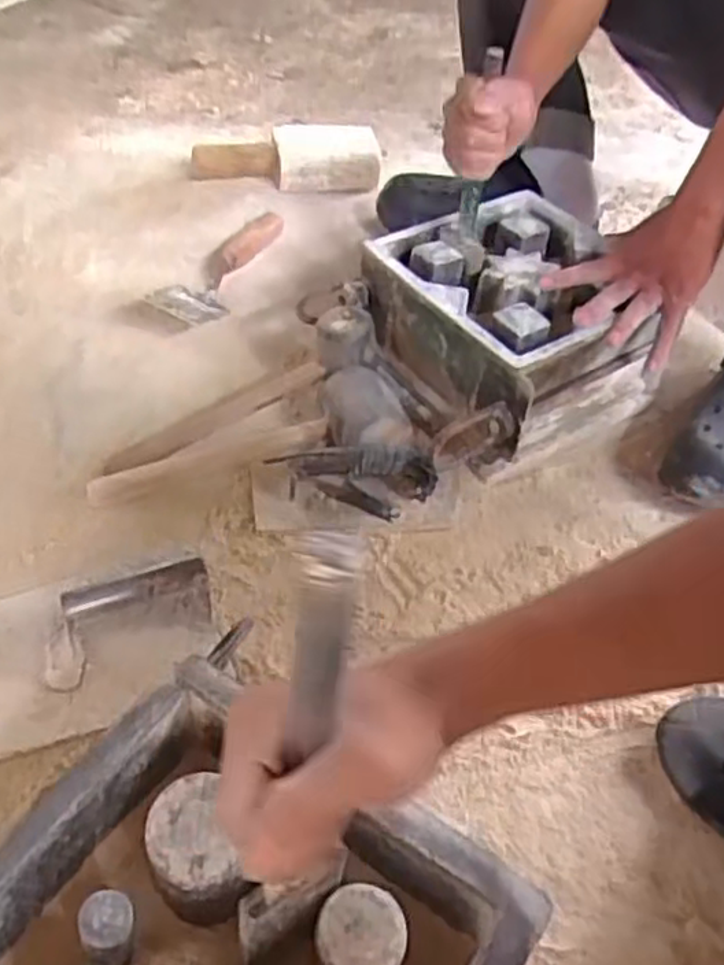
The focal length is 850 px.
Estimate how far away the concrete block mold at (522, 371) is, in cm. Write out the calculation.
Opposite edges: (438, 218), (594, 439)
True size: about 27.7 cm
Apparent size = sqrt((594 - 438)^2 + (439 - 218)^2) = 271 px
Distance from the camera = focal length * true size / apparent size = 850 * 27.7 / 271 = 86.9 cm
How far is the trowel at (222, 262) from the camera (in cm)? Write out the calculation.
Opposite edges: (153, 310), (281, 217)
True size: about 18.4 cm
Apparent size = sqrt((281 - 153)^2 + (310 - 217)^2) = 158 px
Distance from the camera = focal length * true size / apparent size = 850 * 18.4 / 158 = 99.0 cm
